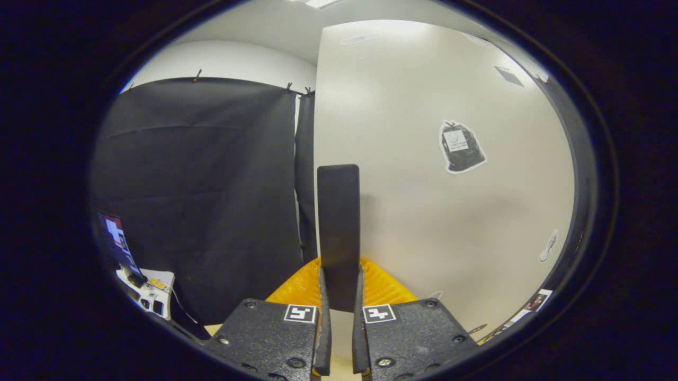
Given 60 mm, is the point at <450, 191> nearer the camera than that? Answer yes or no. No
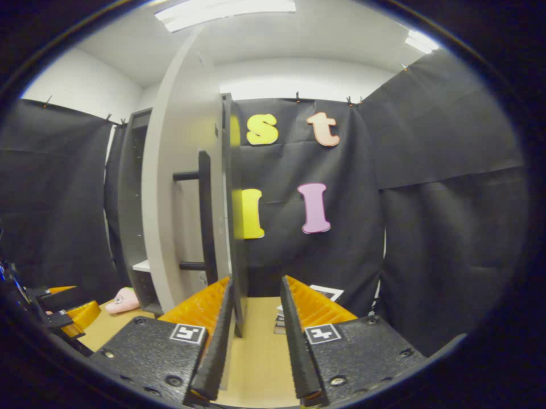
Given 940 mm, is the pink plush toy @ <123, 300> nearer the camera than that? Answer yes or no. Yes
